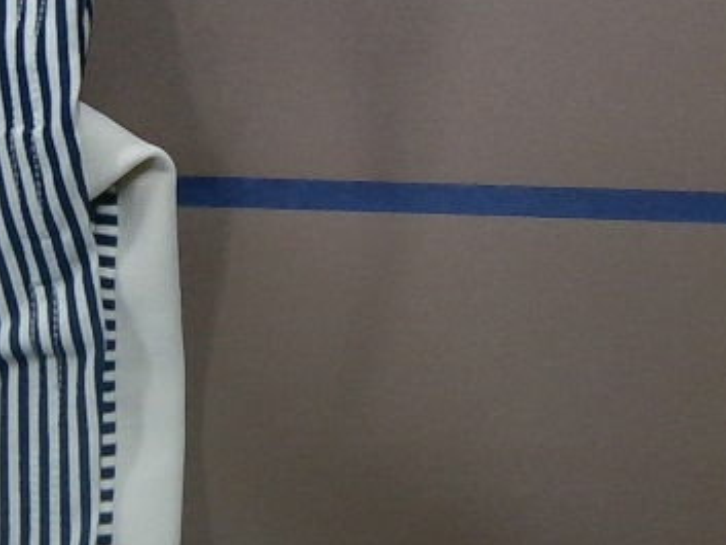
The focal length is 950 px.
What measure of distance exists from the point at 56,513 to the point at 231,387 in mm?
64

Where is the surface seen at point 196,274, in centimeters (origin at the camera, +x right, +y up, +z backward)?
(-5.2, -0.1, -29.7)

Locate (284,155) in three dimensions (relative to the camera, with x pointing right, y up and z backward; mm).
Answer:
(-24, 36, -292)

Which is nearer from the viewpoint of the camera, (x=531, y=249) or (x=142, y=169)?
(x=142, y=169)

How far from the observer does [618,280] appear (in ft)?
0.995

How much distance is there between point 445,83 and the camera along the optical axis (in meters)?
0.292

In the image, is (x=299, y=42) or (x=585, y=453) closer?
(x=299, y=42)

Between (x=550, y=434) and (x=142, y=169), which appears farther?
(x=550, y=434)

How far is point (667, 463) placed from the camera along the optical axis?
1.023 ft

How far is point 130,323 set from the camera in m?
0.290

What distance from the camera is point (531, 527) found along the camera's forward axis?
0.313 metres

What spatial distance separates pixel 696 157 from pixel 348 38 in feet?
0.377

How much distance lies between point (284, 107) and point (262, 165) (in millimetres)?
19

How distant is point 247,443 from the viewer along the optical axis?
12.05 inches

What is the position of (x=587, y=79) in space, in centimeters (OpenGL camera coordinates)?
(7.0, 6.0, -29.4)

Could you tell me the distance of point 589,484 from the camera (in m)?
0.312

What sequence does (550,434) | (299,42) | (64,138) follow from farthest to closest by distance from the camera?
(550,434) > (299,42) > (64,138)

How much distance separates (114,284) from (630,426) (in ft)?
0.548

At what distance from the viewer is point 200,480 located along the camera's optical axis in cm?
30.7

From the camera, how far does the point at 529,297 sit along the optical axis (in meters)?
0.303

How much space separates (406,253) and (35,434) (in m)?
0.125

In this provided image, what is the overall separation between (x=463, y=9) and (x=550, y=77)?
34 mm

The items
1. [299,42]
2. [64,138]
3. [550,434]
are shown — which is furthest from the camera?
[550,434]
